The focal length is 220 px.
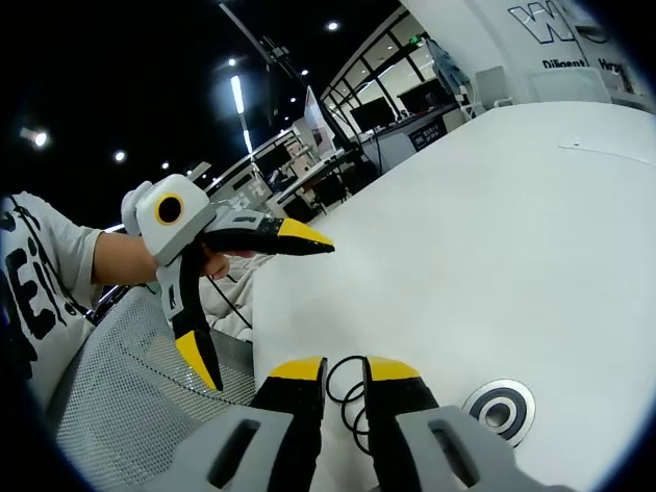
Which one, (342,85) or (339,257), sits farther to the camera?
(342,85)

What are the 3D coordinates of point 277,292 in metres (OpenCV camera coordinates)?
(-0.088, 0.080, 0.369)

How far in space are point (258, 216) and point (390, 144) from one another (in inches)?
82.76

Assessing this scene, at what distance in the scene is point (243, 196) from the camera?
4.479 meters

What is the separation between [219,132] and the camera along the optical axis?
3.336 m

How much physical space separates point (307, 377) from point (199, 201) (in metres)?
0.180

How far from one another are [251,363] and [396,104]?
4078 millimetres

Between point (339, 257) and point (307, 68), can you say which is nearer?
point (339, 257)

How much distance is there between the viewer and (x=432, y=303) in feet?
0.549

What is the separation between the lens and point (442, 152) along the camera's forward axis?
0.491 m

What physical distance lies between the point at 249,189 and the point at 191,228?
4697mm

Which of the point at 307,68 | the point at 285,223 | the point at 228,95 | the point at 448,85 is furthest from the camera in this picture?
the point at 307,68

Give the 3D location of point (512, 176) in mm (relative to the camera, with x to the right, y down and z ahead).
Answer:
(268, -106, 226)

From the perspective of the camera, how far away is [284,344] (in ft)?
0.777

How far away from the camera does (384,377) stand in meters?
0.078

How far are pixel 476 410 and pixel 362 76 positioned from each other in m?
4.550

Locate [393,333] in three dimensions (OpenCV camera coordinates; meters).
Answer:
(0.054, 0.073, 0.168)

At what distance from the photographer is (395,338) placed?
16.2 centimetres

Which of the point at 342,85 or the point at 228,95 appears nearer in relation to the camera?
the point at 228,95

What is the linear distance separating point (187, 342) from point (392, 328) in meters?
0.161

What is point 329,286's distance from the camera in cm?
29.0

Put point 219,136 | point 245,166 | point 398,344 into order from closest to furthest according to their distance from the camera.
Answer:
point 398,344 < point 219,136 < point 245,166

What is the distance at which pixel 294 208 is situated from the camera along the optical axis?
9.659ft
